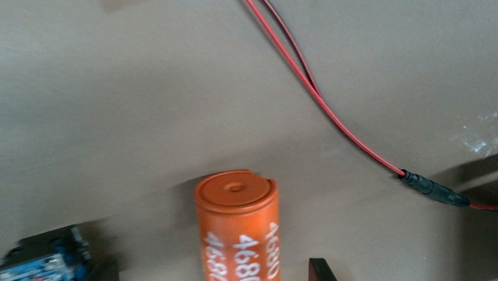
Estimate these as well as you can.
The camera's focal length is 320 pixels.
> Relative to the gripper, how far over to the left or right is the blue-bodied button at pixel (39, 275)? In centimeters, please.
left 9.3
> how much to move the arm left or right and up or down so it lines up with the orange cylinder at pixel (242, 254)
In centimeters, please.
right 1.4, up 0.6
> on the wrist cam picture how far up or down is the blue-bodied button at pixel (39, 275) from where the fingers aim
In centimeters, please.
down 0.7
